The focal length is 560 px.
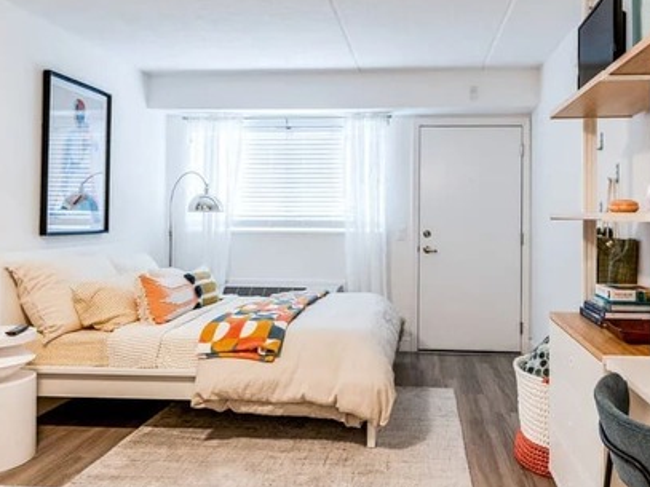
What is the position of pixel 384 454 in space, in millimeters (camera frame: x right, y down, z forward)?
(308, 1073, 2886)

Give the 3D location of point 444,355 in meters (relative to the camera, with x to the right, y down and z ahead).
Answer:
(1.08, 0.99, 4.95)

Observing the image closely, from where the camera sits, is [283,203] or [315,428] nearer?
[315,428]

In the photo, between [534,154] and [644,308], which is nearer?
[644,308]

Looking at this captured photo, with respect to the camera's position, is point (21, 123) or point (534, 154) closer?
point (21, 123)

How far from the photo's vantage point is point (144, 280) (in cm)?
346

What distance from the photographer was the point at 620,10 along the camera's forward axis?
1998 mm

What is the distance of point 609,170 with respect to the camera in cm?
287

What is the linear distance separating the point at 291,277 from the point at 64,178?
7.18 feet

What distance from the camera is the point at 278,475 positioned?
2715 millimetres

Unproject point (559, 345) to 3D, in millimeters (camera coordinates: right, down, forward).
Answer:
(985, 428, 2280)

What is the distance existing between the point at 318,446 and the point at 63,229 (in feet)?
7.15

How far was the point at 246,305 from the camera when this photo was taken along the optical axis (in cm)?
366

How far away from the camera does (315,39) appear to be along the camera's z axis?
149 inches

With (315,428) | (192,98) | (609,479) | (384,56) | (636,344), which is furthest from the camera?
(192,98)

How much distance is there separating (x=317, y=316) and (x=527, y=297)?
243 cm

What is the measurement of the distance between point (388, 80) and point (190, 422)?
3.02 m

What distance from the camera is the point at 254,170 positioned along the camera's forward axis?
17.5 ft

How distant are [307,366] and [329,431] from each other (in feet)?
1.76

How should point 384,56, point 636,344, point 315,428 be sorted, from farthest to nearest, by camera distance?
point 384,56, point 315,428, point 636,344

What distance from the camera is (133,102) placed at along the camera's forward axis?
4.71 m

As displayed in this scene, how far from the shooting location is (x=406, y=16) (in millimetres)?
3282

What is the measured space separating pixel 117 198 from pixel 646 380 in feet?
13.0
